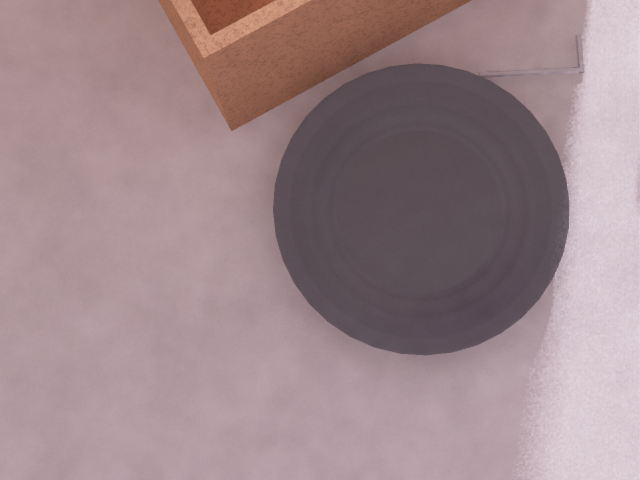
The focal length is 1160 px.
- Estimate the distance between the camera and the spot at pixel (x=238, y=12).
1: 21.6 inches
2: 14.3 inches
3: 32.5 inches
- 3
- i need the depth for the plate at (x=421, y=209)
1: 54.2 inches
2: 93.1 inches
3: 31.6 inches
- 3
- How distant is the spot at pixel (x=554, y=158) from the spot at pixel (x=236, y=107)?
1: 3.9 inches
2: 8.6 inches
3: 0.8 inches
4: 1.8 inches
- 2
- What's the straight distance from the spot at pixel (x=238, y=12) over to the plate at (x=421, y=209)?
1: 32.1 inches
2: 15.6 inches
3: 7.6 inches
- 3
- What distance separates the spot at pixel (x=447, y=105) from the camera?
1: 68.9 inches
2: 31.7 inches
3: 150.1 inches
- 2
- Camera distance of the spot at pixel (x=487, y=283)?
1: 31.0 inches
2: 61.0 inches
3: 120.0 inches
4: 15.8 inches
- 1
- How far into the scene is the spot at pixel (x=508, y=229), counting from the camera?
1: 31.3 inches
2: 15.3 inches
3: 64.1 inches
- 1
